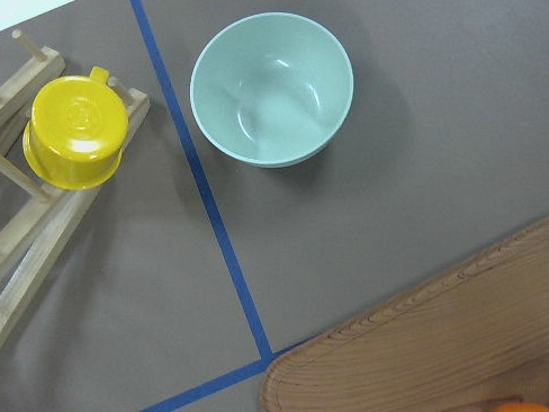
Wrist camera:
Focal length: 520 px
<question>I need the actual distance from the surface at 108,266 to the surface at 245,108, not the on-screen one. A rough figure will do. Tell me briefly.</question>
<answer>Estimated: 186 mm.</answer>
<question>What's the camera depth reading for the surface at 246,98? A rough figure will do. Tell me briefly.</question>
<answer>I'd estimate 478 mm.</answer>
<question>How far back from the lens is the surface at 312,70? A rough figure will do. Tell me briefly.</question>
<answer>That's 462 mm.</answer>
<question>The surface at 245,108 is how far from the camera? A rough figure will do. Tell me briefly.</question>
<answer>I'd say 478 mm.</answer>
<question>What's the distance from my viewpoint to the surface at 439,347? A rough figure will do. Tell me briefly.</question>
<answer>Close to 404 mm.</answer>
<question>Estimate, in the real 3D scene, the distance from the surface at 401,202 to the surface at 83,208. A rough figure will do. Tell me briefly.</question>
<answer>roughly 280 mm</answer>
<question>Tell me the distance between the surface at 246,98 and the surface at 439,347. A rough figure will do. Tell me briefly.</question>
<answer>269 mm or so.</answer>
